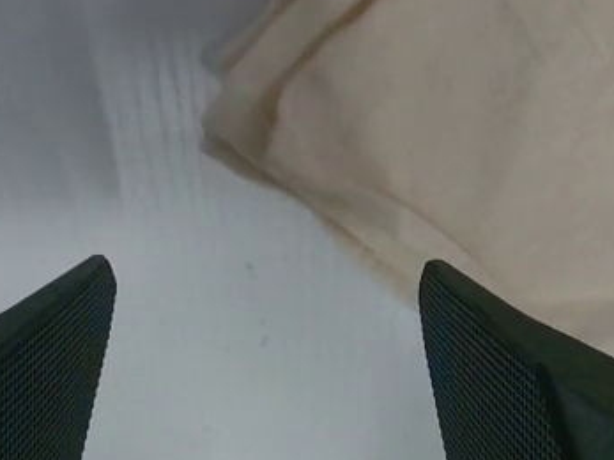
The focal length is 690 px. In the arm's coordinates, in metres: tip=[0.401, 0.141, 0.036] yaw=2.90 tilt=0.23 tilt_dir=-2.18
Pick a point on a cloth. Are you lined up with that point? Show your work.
Cloth: pixel (544, 80)
Where the gripper would land: (258, 203)
Error right in the picture ≈ 0.063 m
Error up in the picture ≈ 0.032 m
Picture right, in the arm's axes = (cos(yaw), sin(yaw)) = (cos(2.90), sin(2.90)) = (-0.971, 0.239)
Picture up, in the arm's axes = (-sin(yaw), cos(yaw)) = (-0.239, -0.971)
Move = error right × picture right + error up × picture up = 0.063 × (-0.971, 0.239) + 0.032 × (-0.239, -0.971) = (-0.069, -0.016) m
Target = tip + move = (0.401, 0.141) + (-0.069, -0.016) = (0.332, 0.125) m
Length of the move = √((-0.069)² + (-0.016)²) = 0.071 m
Lined up (within 0.02 m)? 0.071 ≥ 0.02, so no
